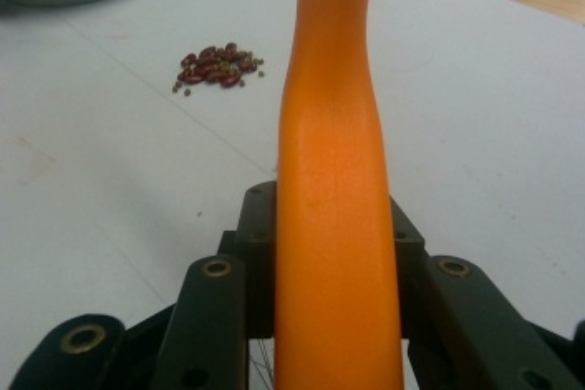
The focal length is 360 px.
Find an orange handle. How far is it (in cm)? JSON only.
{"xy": [337, 314], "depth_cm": 6.8}
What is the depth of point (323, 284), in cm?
7.0
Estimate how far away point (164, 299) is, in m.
0.179
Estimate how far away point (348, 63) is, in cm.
8.9
